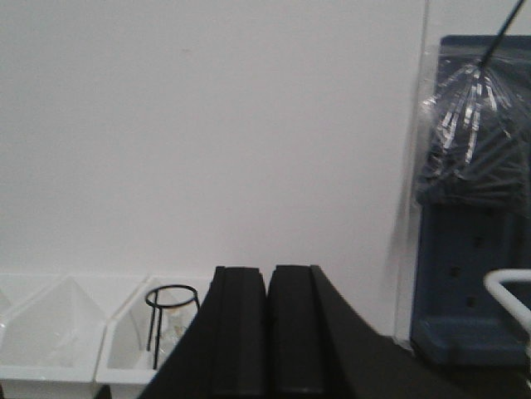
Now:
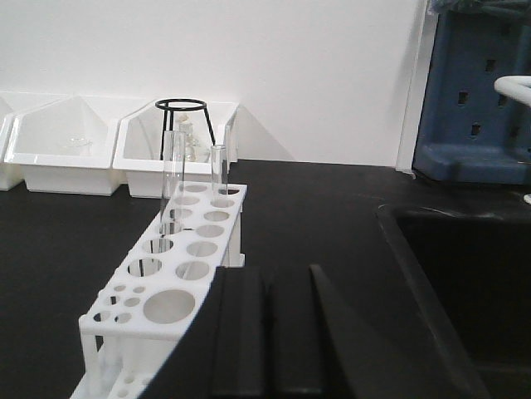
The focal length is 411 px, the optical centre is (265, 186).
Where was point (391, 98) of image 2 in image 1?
[383, 269]
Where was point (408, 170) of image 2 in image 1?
[407, 344]
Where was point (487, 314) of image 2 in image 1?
out of view
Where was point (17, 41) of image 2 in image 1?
[11, 223]
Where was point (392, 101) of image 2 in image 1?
[384, 272]
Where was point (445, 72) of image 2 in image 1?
[434, 249]
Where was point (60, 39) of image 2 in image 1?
[55, 221]
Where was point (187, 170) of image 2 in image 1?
hidden
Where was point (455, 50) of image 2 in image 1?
[442, 229]
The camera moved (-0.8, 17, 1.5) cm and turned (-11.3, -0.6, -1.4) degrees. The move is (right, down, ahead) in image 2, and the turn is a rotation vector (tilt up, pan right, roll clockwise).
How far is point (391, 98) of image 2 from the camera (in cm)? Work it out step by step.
Match in image 1: (383, 269)
Lens distortion: small
With the camera's turn undone = (383, 269) rotated by (11.3, 0.6, 1.4) degrees = (384, 190)
Disparity in y = 190 - 98 = 92 px
Pixels from centre = 190 - 186 = 4 px
Depth = (focal length * move down - pixels from centre * move ahead) / disparity = (411 * 17 - 4 * 1.5) / 92 = (6987 - 6) / 92 = 6981 / 92 = 75.9 cm
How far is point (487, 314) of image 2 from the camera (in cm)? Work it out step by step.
Match in image 1: out of view, so can't triangulate
Estimated depth ~ 66.6 cm
